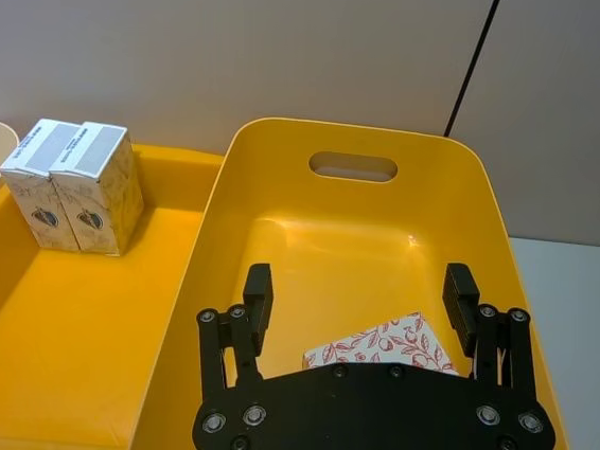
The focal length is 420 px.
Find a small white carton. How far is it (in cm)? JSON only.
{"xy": [24, 169], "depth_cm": 29.6}
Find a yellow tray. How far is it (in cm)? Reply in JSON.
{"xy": [358, 251], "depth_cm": 40.8}
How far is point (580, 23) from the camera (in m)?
0.282
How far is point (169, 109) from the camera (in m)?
0.351
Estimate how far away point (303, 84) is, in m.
0.328
